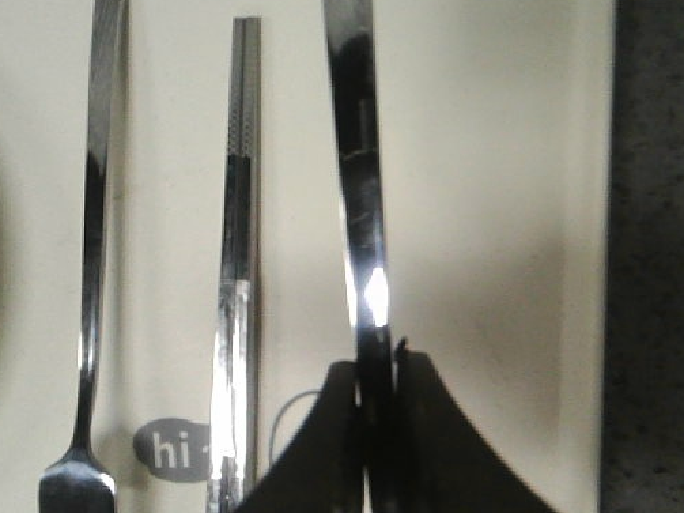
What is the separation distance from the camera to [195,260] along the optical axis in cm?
20.0

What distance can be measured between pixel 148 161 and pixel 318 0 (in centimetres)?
6.9

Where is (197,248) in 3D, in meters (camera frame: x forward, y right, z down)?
(0.200, -0.043, -0.003)

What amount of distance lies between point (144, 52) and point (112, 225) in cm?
5.3

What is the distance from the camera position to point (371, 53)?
9.1cm

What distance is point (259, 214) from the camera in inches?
7.70

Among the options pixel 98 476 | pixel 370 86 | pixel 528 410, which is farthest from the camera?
pixel 98 476

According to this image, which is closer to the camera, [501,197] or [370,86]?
[370,86]

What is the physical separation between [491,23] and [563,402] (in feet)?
0.33

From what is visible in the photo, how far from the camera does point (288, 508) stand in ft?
0.24

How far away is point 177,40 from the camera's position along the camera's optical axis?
20.0 cm

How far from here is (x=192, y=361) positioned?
201mm

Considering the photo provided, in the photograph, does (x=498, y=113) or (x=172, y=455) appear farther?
(x=172, y=455)

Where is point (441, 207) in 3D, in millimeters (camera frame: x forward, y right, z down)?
(182, 27, -13)

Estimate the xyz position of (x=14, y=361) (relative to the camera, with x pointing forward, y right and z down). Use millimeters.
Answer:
(215, -101, 32)

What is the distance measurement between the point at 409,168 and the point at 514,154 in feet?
0.09

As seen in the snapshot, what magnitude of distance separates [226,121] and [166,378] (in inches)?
3.07

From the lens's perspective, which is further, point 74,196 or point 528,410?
point 74,196

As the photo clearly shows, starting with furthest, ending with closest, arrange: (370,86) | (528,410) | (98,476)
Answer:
(98,476)
(528,410)
(370,86)

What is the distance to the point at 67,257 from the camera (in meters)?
0.21

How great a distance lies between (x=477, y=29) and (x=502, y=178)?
4.1 cm

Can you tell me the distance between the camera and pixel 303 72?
0.19 m

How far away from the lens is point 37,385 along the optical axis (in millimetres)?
214
